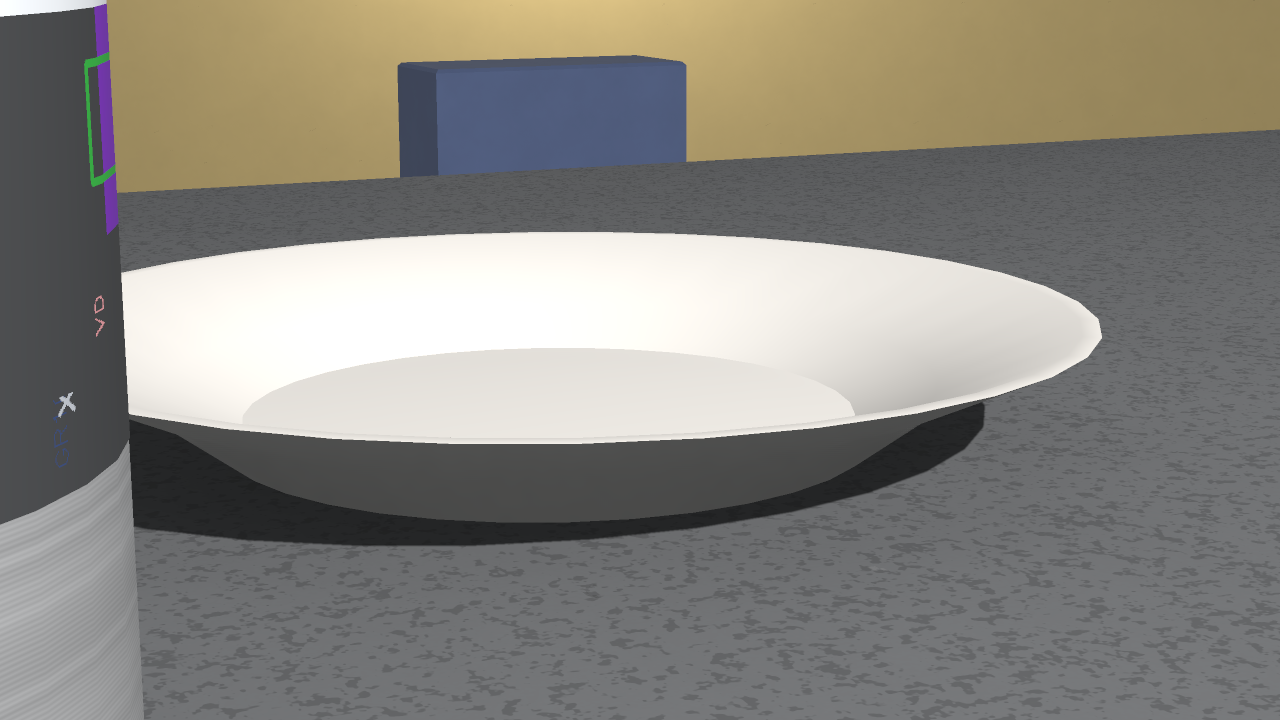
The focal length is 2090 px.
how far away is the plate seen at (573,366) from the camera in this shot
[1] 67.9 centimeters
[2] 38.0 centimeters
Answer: [2]
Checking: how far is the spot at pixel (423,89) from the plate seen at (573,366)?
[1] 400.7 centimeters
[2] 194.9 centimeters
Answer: [2]
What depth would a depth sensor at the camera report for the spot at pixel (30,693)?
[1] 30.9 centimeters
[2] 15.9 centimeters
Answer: [2]
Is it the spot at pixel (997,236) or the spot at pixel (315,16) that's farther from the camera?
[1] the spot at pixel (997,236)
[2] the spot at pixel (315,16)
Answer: [2]
